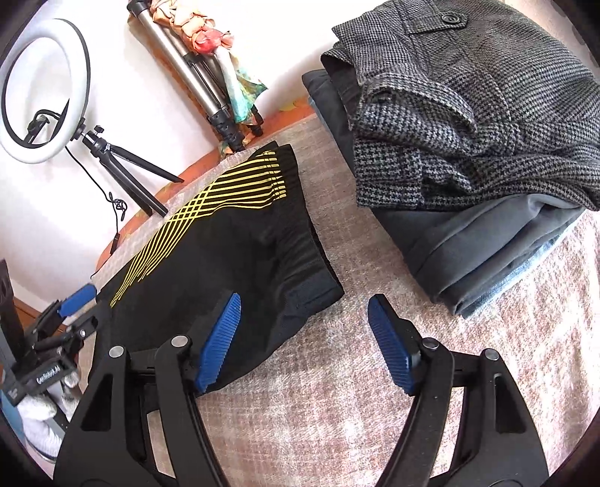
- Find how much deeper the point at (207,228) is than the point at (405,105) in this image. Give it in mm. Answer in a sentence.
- The range offset of the point at (207,228) beyond the point at (405,105) is 151 mm.
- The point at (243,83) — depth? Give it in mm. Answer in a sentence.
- Judging by eye, the point at (243,83) is 260 mm from the camera.
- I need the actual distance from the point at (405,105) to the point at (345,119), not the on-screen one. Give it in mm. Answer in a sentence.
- Taking depth into account, the point at (405,105) and the point at (345,119) are 88 mm apart.
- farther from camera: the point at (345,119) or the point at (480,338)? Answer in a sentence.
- As for the point at (345,119) and the point at (480,338), the farther away is the point at (345,119).
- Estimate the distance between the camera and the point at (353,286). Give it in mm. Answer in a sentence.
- From the lens, the point at (353,286) is about 148 mm away.
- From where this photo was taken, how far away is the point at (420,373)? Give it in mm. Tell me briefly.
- The camera depth at the point at (420,373) is 60 mm.
